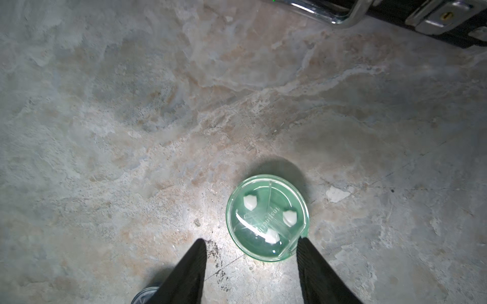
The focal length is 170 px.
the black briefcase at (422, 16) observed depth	4.7 inches.
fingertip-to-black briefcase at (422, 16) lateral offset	4.8 inches right.
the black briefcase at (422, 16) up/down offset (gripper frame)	4.5 inches up.
